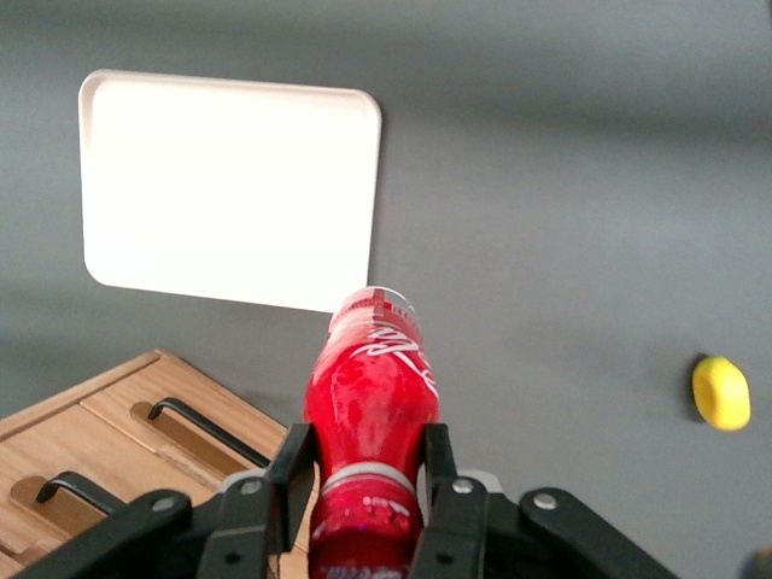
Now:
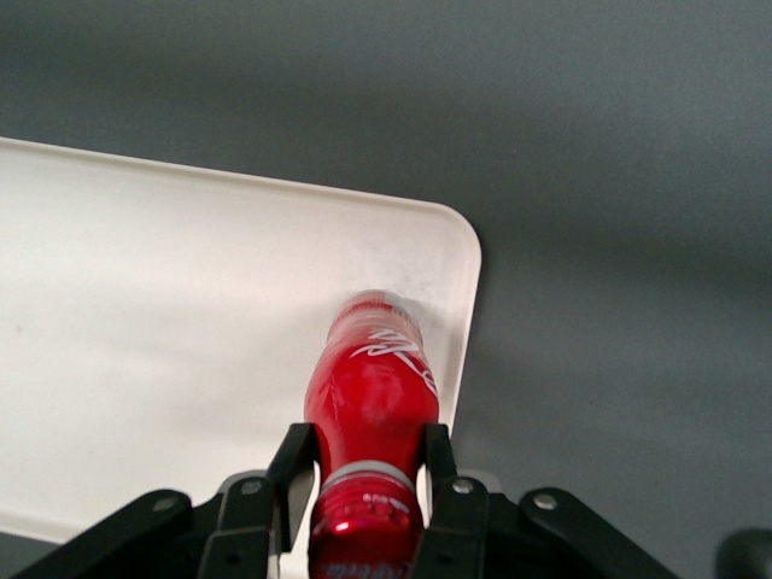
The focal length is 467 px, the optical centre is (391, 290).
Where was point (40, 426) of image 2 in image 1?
[149, 236]
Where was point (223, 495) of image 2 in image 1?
on the gripper
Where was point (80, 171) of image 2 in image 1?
[153, 88]
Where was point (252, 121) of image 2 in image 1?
[246, 51]
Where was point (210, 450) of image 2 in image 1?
[241, 241]
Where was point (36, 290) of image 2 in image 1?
[138, 159]
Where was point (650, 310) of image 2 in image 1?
[475, 145]
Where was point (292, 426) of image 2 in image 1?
on the gripper
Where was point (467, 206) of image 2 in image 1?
[370, 92]
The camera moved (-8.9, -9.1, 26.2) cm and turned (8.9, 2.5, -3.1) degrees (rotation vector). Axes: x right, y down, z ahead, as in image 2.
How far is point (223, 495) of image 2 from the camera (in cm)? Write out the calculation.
In image 1: it moves with the camera, so can't triangulate
Estimated depth ≈ 10.6 cm
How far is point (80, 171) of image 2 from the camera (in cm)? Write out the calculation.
In image 1: (153, 88)
Lens distortion: small
Without the rotation = (153, 88) rotated by (-8.9, -2.5, 3.1) degrees = (150, 153)
Shift in x = 150 - 80 = 70 px
Pixels from centre = 150 - 391 = -241 px
Depth = (focal length · move right - pixels from centre · move ahead) / shift = (467 · (-8.9) - (-241) · 26.2) / 70 = (-4156.3 - (-6314.2)) / 70 = 2157.9 / 70 = 30.8 cm
